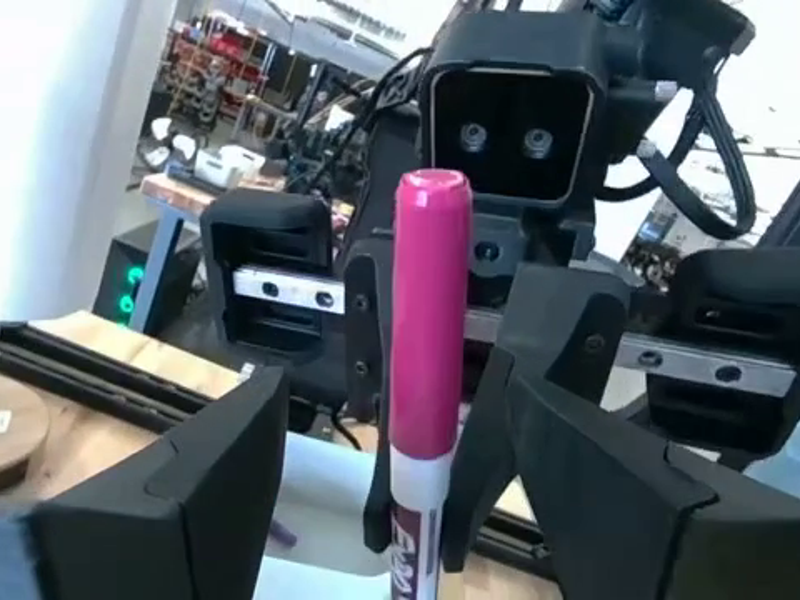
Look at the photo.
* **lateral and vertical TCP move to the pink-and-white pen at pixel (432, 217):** Right 0.000m, up 0.040m.
